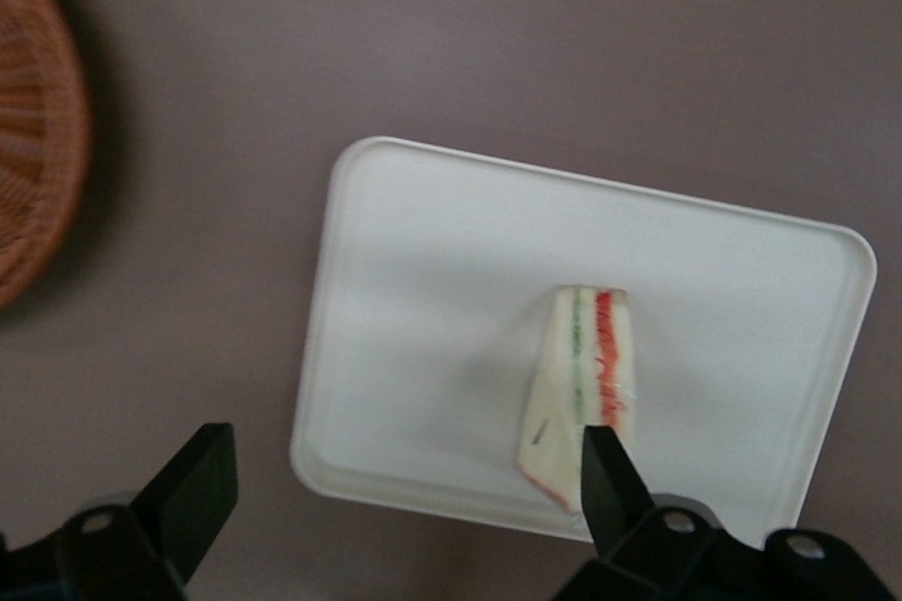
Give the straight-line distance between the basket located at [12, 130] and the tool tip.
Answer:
38.1 cm
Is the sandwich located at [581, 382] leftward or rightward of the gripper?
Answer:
right
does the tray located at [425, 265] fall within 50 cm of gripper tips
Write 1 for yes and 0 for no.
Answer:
1
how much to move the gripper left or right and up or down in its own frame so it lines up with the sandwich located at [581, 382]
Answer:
9.3 cm right / 7.1 cm down
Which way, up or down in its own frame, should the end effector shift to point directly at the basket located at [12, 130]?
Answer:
up
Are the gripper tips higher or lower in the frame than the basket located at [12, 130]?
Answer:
lower
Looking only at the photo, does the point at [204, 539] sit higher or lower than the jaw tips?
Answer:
lower
